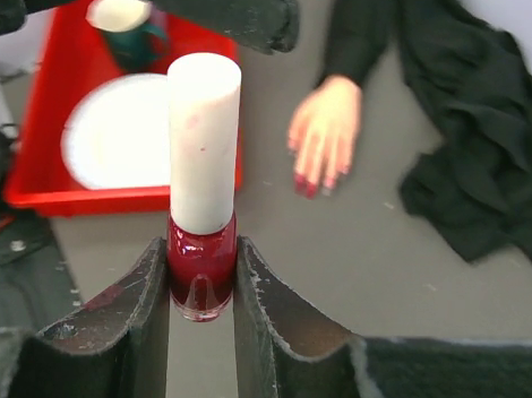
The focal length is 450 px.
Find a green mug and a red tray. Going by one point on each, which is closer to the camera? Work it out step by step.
Green mug: at (119, 13), depth ≈ 65.1 cm
Red tray: at (78, 63), depth ≈ 75.3 cm
Comparison: 65.1 < 75.3
Closer: green mug
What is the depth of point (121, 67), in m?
0.720
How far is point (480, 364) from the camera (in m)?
0.033
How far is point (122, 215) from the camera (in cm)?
60.8
